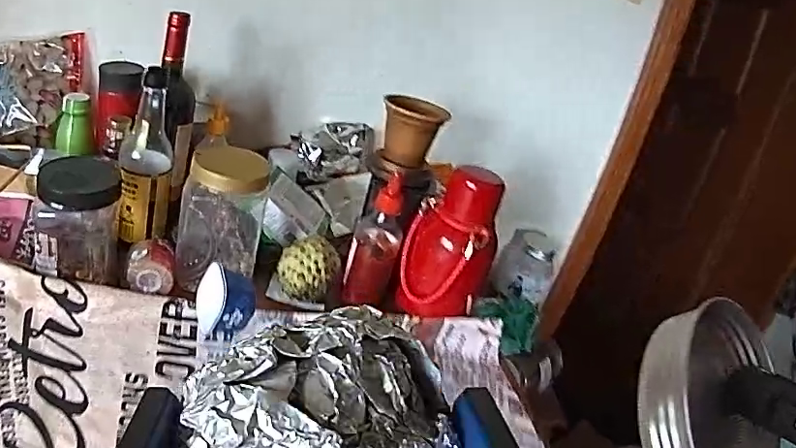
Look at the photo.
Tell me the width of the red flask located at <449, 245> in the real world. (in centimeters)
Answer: 10.4
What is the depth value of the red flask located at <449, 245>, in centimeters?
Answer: 65.4
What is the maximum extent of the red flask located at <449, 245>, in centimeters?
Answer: 17.6
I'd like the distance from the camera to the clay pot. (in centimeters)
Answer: 69.0
